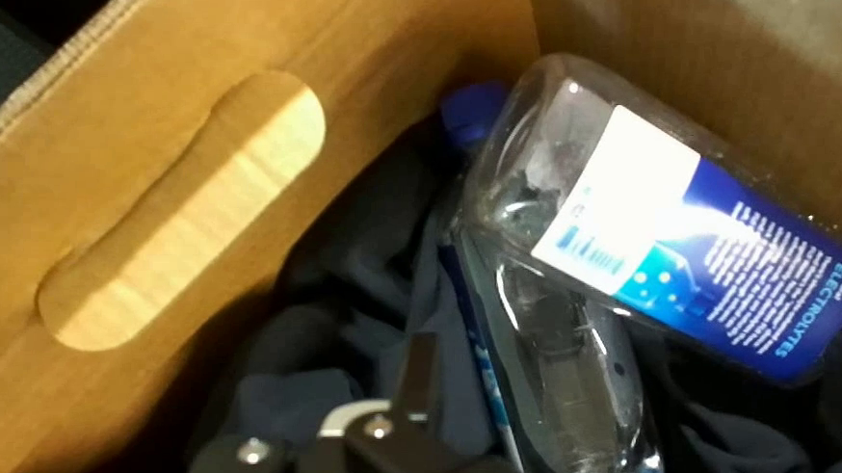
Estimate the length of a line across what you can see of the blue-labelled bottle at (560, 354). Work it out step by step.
Physical size ≈ 5.8 cm
Edge pixels: (483, 380), (626, 333)
Size in the image = √((626 - 483)² + (380 - 333)²) = 151 px
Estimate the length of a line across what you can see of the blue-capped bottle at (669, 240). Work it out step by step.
Physical size ≈ 6.0 cm
Edge pixels: (624, 313), (728, 145)
Size in the image = √((728 - 624)² + (313 - 145)²) = 198 px
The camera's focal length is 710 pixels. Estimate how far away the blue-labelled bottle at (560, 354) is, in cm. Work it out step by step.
Distance = focal length × physical size / size in the image = 710 × 5.8 / 151 = 27.3 cm
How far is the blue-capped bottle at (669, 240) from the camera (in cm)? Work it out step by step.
Distance = focal length × physical size / size in the image = 710 × 6.0 / 198 = 21.5 cm
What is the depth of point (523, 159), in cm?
21.0
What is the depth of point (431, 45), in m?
0.267
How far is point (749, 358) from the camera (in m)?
0.235
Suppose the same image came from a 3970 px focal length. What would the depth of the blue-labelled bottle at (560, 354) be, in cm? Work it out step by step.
Distance = focal length × physical size / size in the image = 3970 × 5.8 / 151 = 152.5 cm
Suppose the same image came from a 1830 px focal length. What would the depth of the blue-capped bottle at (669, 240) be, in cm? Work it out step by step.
Distance = focal length × physical size / size in the image = 1830 × 6.0 / 198 = 55.5 cm
